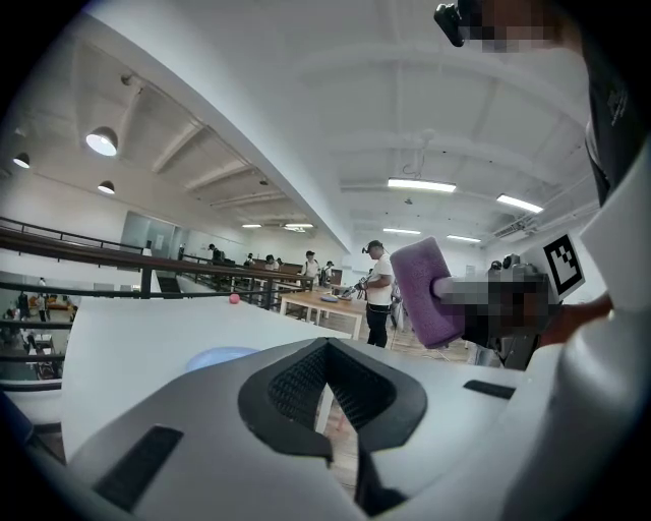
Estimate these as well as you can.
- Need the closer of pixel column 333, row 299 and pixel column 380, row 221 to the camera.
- pixel column 333, row 299
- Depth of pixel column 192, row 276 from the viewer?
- 4.85 m
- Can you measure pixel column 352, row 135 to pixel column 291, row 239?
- 4.68 m
